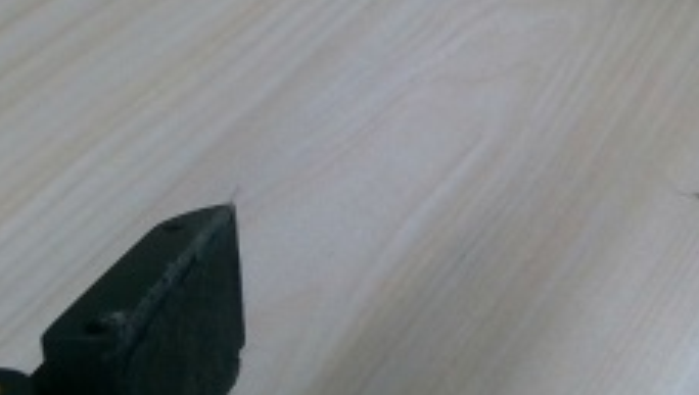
From the lens, point (314, 105) is about 21.2 cm away.
Of point (697, 356) and point (375, 68), the one nearer the lens is point (697, 356).
Relative to the camera, point (605, 90) sits at a depth of 21.5 cm.
Point (148, 283) appears at a camera distance of 7.6 cm.
The camera sees point (682, 10) at a depth of 22.8 cm.
The distance from the camera to point (59, 179) is 20.3 cm.
